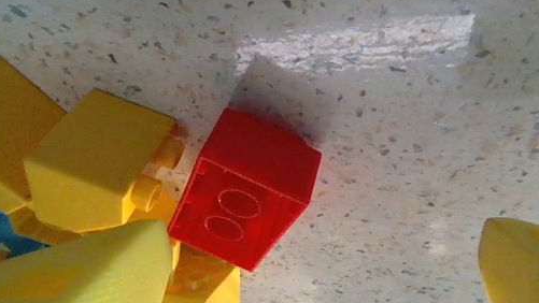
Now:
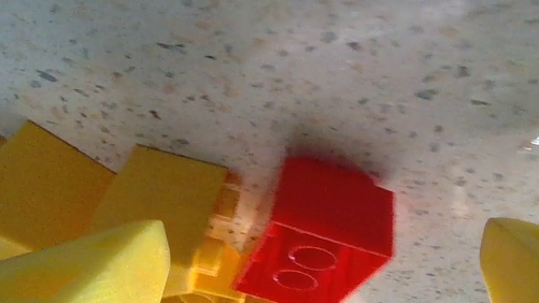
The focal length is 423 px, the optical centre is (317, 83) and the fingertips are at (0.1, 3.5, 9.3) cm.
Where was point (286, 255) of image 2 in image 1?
[215, 198]
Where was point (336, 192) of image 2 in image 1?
[266, 143]
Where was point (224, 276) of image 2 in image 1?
[157, 215]
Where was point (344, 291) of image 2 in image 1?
[268, 243]
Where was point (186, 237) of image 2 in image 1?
[124, 173]
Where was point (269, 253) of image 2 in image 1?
[199, 194]
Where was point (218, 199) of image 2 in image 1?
[161, 145]
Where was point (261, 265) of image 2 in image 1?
[193, 209]
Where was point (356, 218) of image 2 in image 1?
[280, 167]
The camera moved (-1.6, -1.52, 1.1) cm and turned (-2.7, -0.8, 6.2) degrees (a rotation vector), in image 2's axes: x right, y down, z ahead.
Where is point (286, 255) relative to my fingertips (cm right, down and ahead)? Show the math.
In image 1: (215, 198)
Lens distortion: small
Corrected for the turn = (215, 198) rotated by (2.7, 0.8, -6.2) degrees = (234, 186)
Disparity in y = 186 - 255 = -69 px
Pixels from centre = 186 - 83 = 103 px
Depth = (focal length * move down - pixels from centre * move ahead) / disparity = (423 * (-1.52) - 103 * 1.1) / (-69) = (-642.96 - 113.3) / (-69) = -756.26 / (-69) = 11.0 cm
Right of the camera = (x - centre x) * depth / focal length = (286 - 317) * 11.0 / 423 = -0.8 cm
Down from the camera = (y - centre y) * depth / focal length = (255 - 83) * 11.0 / 423 = 4.5 cm
Offset = (right, down, depth) - fingertips = (-0.8, 4.5, 11.0) - (0.1, 3.5, 9.3) = (-0.9, 1.0, 1.7) cm
Is that point where the fingertips would close? maybe
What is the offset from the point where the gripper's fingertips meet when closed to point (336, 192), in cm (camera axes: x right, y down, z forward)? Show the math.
In image 1: (266, 143)
Lens distortion: small
Corrected for the turn = (266, 143) rotated by (2.7, 0.8, -6.2) degrees = (278, 128)
Disparity in y = 128 - 192 = -64 px
Pixels from centre = 128 - 83 = 45 px
Depth = (focal length * move down - pixels from centre * move ahead) / disparity = (423 * (-1.52) - 45 * 1.1) / (-64) = (-642.96 - 49.5) / (-64) = -692.46 / (-64) = 10.8 cm
Right of the camera = (x - centre x) * depth / focal length = (336 - 317) * 10.8 / 423 = 0.5 cm
Down from the camera = (y - centre y) * depth / focal length = (192 - 83) * 10.8 / 423 = 2.8 cm
Offset = (right, down, depth) - fingertips = (0.5, 2.8, 10.8) - (0.1, 3.5, 9.3) = (0.4, -0.7, 1.5) cm
Is that point where the fingertips would close? no
